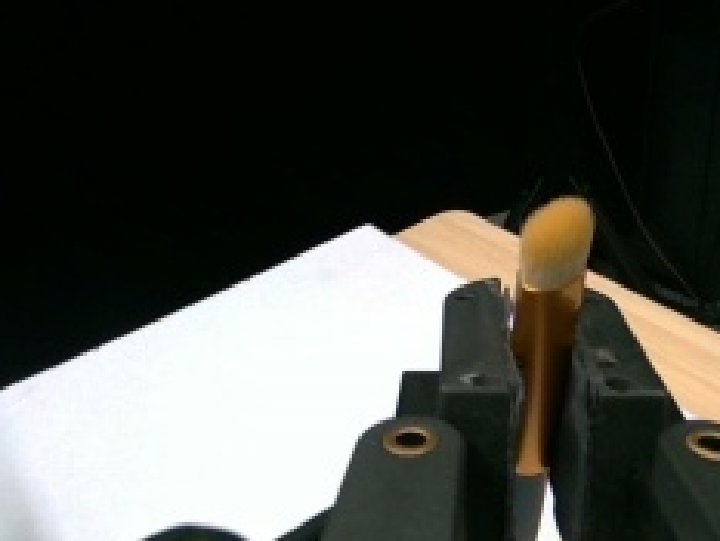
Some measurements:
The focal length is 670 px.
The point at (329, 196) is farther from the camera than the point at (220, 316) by 2.0 feet.
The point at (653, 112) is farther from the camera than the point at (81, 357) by 2.5 feet.
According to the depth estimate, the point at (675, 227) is 4.5 feet from the camera.
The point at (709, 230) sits 4.3 feet from the camera.
